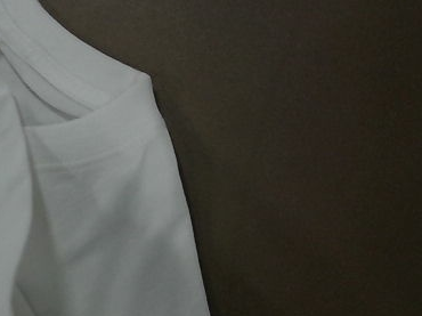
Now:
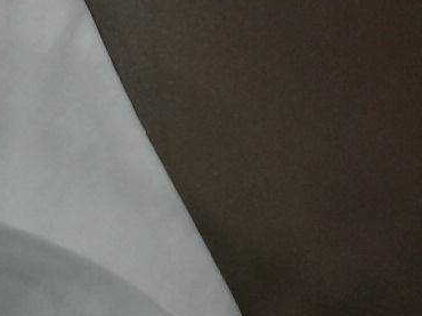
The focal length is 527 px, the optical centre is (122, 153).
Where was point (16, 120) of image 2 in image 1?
[116, 285]
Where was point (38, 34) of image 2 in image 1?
[145, 221]
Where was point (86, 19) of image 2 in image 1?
[184, 219]
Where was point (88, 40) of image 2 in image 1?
[183, 236]
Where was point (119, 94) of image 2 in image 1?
[197, 286]
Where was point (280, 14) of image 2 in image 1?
[336, 257]
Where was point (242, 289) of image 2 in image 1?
out of view
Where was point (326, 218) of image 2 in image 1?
out of view
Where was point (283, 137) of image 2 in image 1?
out of view
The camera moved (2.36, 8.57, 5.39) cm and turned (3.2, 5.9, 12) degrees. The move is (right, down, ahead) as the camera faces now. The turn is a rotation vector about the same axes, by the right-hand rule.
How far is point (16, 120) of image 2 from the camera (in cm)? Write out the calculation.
Same point in image 1: (116, 285)
Lens distortion: small
Without the rotation = (116, 285) rotated by (-3.2, -5.9, -12) degrees = (93, 321)
Shift in y = 321 - 120 = 201 px
Pixels from centre = 321 - 153 = 168 px
Depth = (focal length * move down - pixels from centre * move ahead) / shift = (527 * 8.57 - 168 * 5.39) / 201 = (4516.39 - 905.52) / 201 = 3610.87 / 201 = 18.0 cm
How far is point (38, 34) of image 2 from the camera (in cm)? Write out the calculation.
Same point in image 1: (145, 221)
Lens distortion: small
Without the rotation = (145, 221) rotated by (-3.2, -5.9, -12) degrees = (108, 250)
Shift in y = 250 - 34 = 216 px
Pixels from centre = 250 - 153 = 97 px
Depth = (focal length * move down - pixels from centre * move ahead) / shift = (527 * 8.57 - 97 * 5.39) / 216 = (4516.39 - 522.83) / 216 = 3993.56 / 216 = 18.5 cm
